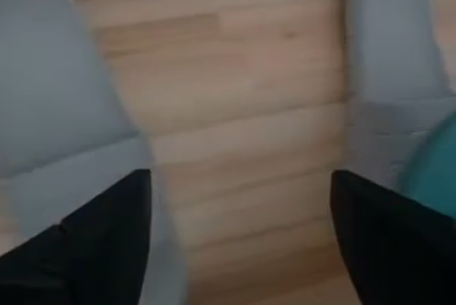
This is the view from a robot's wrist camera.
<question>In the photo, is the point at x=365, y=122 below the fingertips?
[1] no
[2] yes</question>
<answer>[1]</answer>
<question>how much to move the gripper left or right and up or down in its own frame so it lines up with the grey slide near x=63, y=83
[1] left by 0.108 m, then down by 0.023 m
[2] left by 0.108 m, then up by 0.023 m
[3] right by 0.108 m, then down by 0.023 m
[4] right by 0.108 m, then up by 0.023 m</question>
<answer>[1]</answer>
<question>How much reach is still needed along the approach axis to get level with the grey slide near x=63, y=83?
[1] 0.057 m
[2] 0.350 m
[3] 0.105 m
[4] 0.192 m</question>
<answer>[4]</answer>
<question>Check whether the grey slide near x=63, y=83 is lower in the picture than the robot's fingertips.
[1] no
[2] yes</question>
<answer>[1]</answer>
